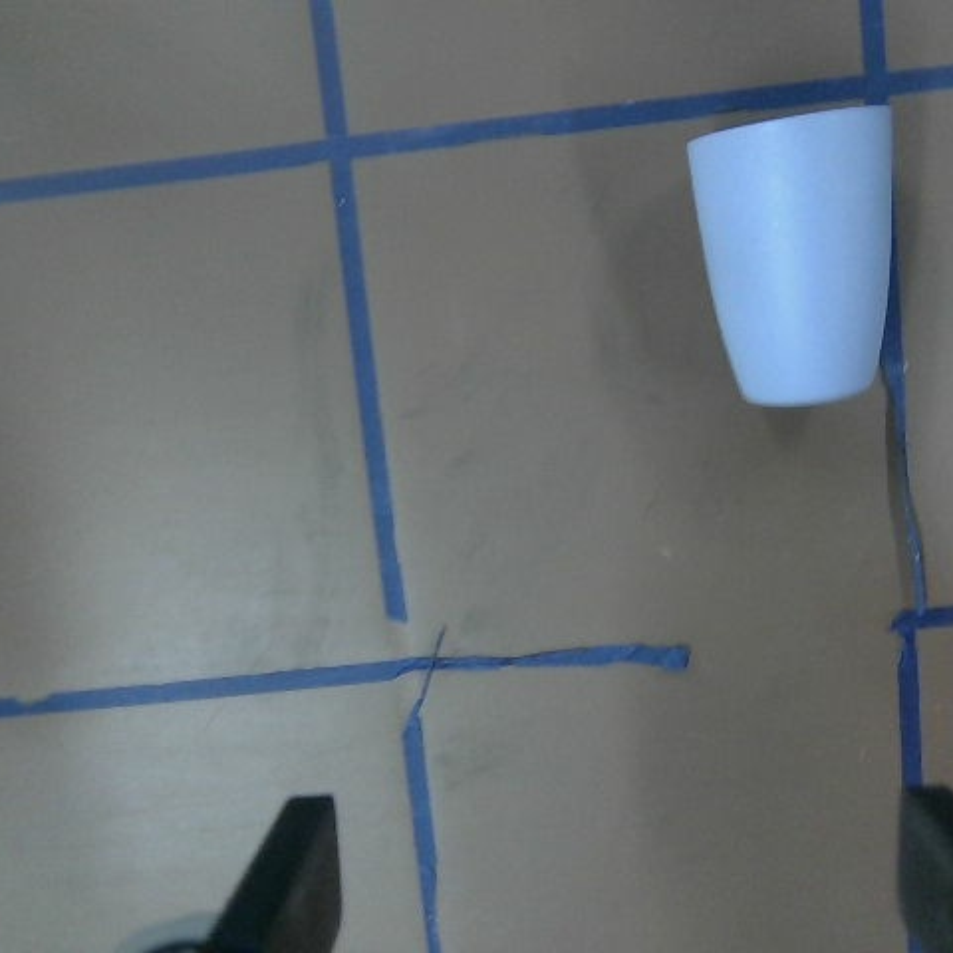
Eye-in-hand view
I need to center on the cup. Shift left or right?
Answer: For the cup, it's right.
In the end effector frame, what up/down move lines me up with the cup?
Answer: Target offset 5.7 inches up.
How far away along the pointing direction is the cup from the gripper fingertips?
Answer: 7.8 inches more.
